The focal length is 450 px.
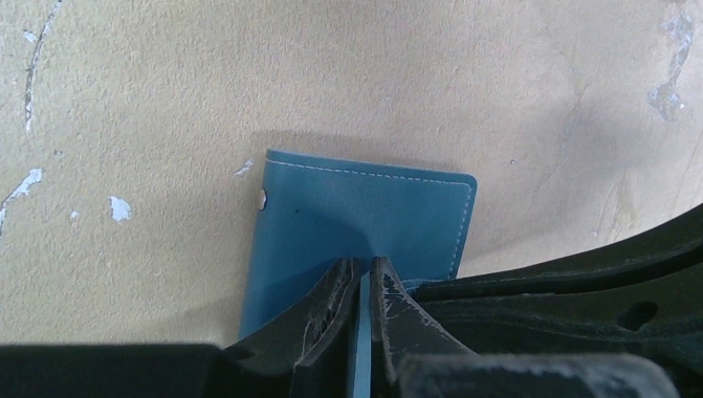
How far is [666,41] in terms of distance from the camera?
0.23 m

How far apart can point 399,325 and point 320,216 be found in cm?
6.3

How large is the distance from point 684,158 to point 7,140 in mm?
325

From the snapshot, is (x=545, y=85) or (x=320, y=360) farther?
(x=545, y=85)

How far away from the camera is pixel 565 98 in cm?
20.2

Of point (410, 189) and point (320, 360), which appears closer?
point (320, 360)

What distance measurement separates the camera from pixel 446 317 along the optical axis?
14.4 cm

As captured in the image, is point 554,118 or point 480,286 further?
point 554,118

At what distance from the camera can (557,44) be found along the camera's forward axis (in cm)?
19.2

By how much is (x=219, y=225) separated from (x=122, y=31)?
6.1 centimetres

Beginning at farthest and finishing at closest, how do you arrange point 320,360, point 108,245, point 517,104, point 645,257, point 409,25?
point 517,104 > point 409,25 > point 108,245 > point 645,257 > point 320,360

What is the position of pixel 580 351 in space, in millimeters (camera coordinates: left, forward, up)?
(-57, 108, -38)

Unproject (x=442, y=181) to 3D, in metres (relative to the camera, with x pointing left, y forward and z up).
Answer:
(-0.033, 0.160, 0.006)

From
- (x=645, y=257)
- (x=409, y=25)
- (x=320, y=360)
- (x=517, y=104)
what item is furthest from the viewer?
(x=517, y=104)

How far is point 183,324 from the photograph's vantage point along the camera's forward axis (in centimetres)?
15.0

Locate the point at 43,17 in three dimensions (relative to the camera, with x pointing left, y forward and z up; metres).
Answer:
(0.076, 0.117, 0.045)

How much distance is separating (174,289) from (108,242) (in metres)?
0.02

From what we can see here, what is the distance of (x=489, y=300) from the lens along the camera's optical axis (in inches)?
5.33

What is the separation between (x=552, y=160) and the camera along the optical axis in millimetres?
208

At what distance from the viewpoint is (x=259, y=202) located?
147 millimetres

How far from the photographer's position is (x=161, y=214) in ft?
0.46

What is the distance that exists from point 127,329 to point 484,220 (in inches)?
5.59

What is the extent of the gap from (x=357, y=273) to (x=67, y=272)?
3.24 inches
